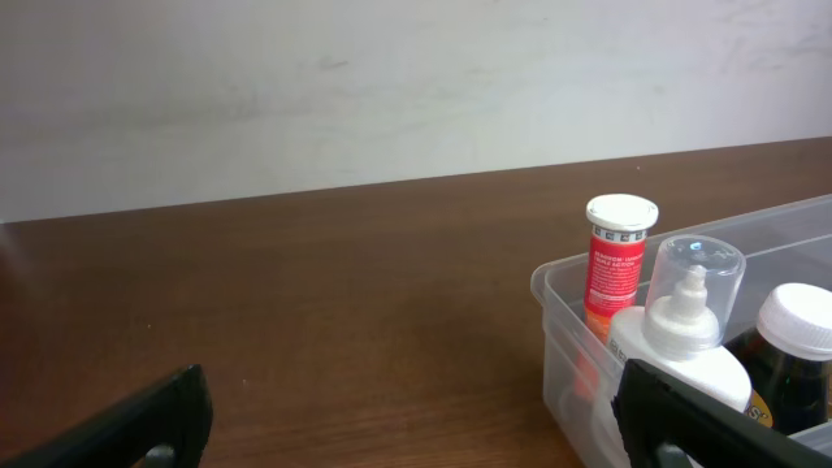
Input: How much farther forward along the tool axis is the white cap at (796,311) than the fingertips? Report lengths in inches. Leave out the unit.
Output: 3.1
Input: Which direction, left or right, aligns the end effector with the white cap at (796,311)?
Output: right
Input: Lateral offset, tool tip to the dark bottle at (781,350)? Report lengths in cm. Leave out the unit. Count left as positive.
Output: -16.5
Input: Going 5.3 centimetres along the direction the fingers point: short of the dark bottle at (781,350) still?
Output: yes
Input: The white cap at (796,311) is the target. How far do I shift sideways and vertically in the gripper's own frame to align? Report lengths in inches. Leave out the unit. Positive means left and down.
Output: [-6.6, 1.5]
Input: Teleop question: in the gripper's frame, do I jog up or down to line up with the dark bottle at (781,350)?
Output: down
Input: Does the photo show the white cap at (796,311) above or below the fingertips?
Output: above
